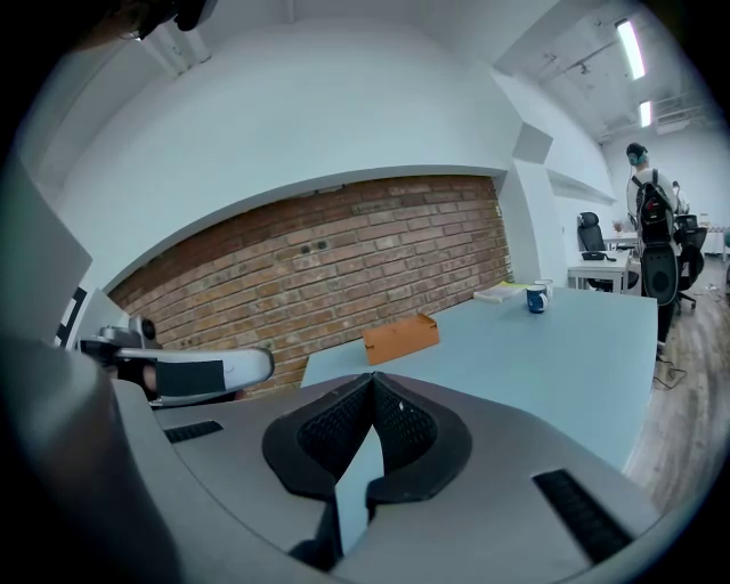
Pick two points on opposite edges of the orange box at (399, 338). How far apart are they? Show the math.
Real span ≈ 24.2 cm
Edge pixels: (365, 349), (437, 327)
Span in pixels = √((437 − 365)² + (349 − 327)²) = 75 px
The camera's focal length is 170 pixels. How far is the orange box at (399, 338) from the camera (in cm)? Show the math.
Depth = focal length × real span / span in pixels = 170 × 24.2 / 75 = 54.9 cm
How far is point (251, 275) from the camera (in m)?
0.651
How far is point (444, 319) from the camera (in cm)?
70.8
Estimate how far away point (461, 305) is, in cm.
81.1
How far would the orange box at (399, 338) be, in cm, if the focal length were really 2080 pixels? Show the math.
Depth = focal length × real span / span in pixels = 2080 × 24.2 / 75 = 671.1 cm
